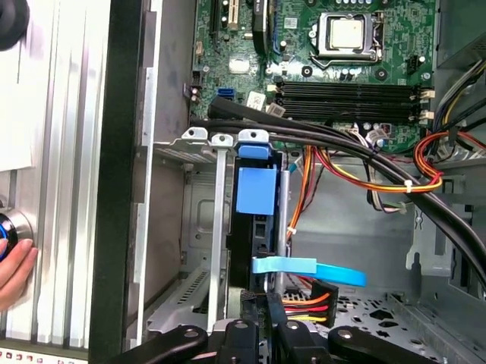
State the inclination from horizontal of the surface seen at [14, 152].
1 degree

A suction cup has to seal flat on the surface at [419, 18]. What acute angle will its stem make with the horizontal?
89 degrees

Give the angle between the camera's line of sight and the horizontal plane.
85 degrees

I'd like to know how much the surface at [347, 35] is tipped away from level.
2 degrees

